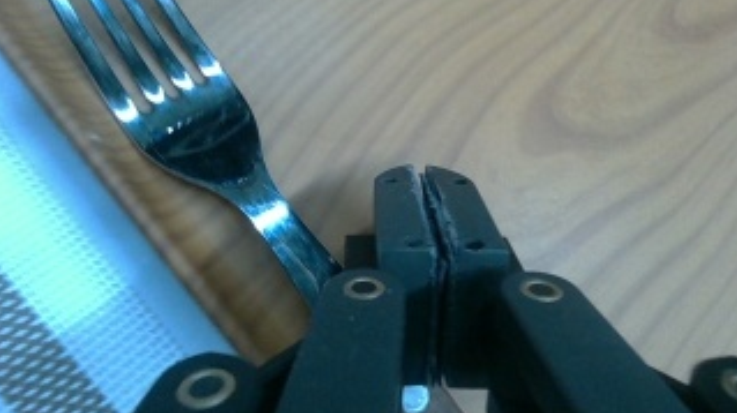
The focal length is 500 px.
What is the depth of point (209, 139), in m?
0.107
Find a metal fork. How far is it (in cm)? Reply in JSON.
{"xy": [195, 132], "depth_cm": 10.6}
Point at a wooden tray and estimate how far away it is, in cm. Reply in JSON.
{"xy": [592, 51], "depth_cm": 15.8}
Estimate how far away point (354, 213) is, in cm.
11.6
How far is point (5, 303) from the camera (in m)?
0.089
